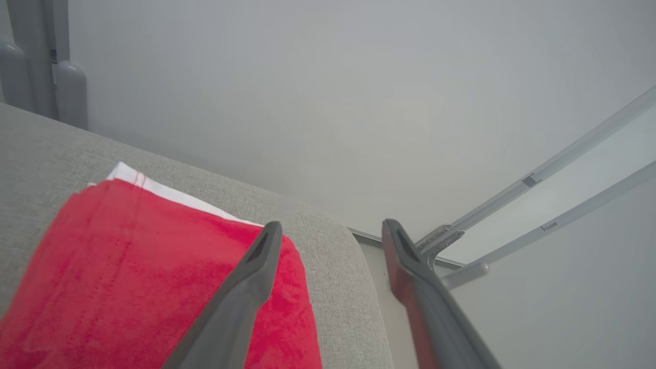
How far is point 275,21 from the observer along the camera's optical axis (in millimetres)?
380

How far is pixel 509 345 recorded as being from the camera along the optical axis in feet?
1.90

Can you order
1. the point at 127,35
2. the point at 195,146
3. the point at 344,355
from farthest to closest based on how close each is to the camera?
the point at 195,146 > the point at 127,35 > the point at 344,355

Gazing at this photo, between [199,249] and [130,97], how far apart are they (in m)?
0.46

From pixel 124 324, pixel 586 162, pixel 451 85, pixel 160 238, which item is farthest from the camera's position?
pixel 586 162

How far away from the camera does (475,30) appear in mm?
398

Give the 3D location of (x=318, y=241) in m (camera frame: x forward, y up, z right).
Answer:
(0.290, -0.066, -0.009)

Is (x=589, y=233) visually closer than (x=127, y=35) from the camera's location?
No

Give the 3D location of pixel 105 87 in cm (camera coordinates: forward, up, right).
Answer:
(43.8, 17.3, -39.3)

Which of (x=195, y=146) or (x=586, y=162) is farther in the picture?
(x=586, y=162)

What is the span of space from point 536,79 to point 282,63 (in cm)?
47.2

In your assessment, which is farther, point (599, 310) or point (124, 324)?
point (599, 310)

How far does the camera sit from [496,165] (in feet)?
2.02

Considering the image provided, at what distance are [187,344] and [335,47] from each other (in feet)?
1.45

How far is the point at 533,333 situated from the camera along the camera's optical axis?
0.55m

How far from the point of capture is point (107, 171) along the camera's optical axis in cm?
19.7

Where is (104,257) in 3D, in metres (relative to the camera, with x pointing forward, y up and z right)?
(0.112, -0.033, -0.100)

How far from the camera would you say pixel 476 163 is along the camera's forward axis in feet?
2.00

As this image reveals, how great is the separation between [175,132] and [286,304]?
48.1 cm

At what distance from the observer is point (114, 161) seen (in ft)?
0.68

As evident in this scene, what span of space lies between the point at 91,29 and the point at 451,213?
897mm

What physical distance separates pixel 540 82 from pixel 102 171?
0.67 metres

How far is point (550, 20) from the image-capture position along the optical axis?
388 mm
